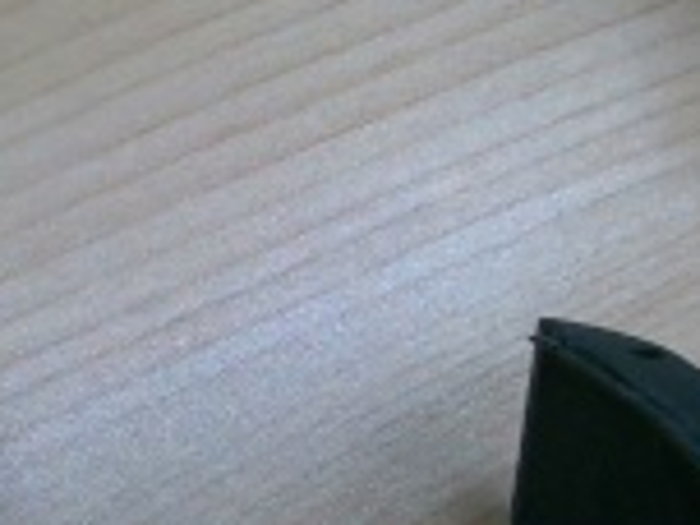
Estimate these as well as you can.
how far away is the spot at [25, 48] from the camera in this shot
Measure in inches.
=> about 5.4in
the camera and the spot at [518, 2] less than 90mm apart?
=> no
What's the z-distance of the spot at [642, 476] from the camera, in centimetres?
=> about 8.1cm
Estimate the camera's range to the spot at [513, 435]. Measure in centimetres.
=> about 11.8cm
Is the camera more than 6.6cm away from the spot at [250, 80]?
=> yes
